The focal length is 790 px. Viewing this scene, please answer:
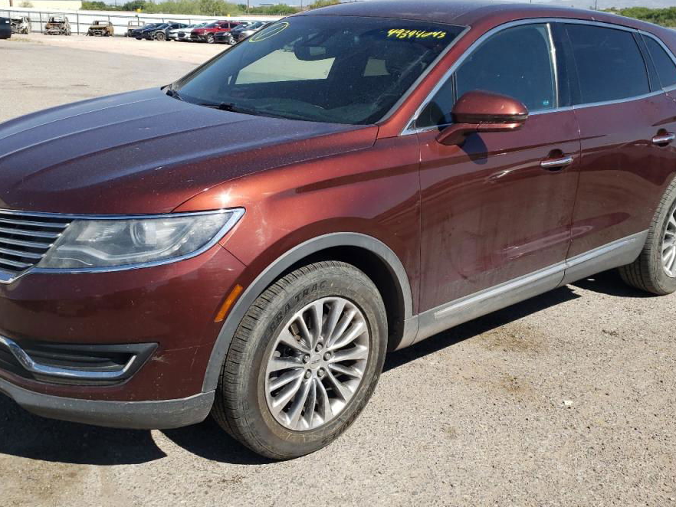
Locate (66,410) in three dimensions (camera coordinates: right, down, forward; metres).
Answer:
(-0.96, 0.55, 2.78)

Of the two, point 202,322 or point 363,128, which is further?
point 363,128

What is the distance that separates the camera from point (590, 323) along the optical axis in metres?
4.81

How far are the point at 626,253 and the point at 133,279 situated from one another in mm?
3249

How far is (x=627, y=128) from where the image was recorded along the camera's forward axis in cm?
446

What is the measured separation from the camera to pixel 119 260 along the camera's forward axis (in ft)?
8.80

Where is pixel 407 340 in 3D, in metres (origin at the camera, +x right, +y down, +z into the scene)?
(0.31, 0.39, 3.59)

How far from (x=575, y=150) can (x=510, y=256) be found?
2.29 feet

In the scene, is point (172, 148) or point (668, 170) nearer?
point (172, 148)

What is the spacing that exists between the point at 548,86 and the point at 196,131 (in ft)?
6.20

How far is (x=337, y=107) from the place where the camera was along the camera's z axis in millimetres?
3560

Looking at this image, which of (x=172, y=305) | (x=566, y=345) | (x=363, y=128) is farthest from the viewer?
(x=566, y=345)

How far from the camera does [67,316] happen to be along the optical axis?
267 centimetres

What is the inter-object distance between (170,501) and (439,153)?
1793 millimetres

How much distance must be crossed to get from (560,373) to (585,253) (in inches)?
29.0

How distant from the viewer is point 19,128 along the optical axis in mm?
3744

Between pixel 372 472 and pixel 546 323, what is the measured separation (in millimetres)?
2010

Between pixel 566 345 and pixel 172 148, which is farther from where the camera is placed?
pixel 566 345

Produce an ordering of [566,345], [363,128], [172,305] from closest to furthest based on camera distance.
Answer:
[172,305], [363,128], [566,345]

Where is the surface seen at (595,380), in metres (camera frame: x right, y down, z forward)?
(1.32, 0.65, 4.07)

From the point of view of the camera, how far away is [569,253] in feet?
14.1

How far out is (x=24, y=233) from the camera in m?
2.81

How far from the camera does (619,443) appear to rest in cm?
347
